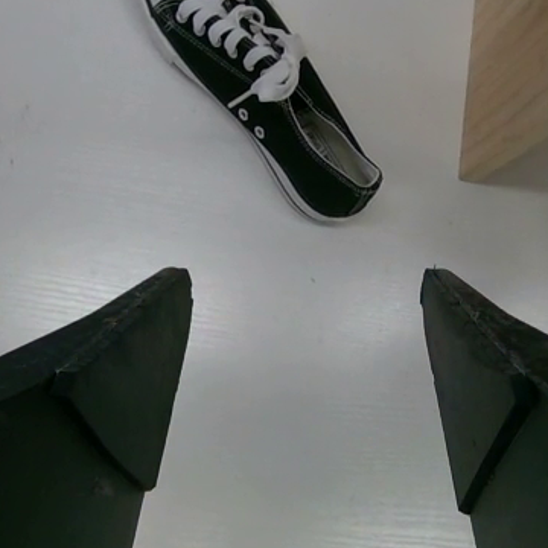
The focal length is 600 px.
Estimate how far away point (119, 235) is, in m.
0.420
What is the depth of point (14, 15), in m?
0.441
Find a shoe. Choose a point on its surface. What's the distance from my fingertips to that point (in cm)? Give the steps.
Where the fingertips would meet: at (305, 279), depth ≈ 14.9 cm
Shoe: at (218, 29), depth ≈ 39.6 cm
Ahead = object depth - fingertip depth = 39.6 - 14.9 = 24.7 cm
Right of the fingertips ≈ -6.8 cm
Down from the fingertips ≈ -13.9 cm
Straight-line distance = sqrt(ahead^2 + right^2 + down^2) = sqrt(24.7^2 + (-6.8)^2 + (-13.9)^2) = 29.1 cm
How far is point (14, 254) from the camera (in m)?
0.404
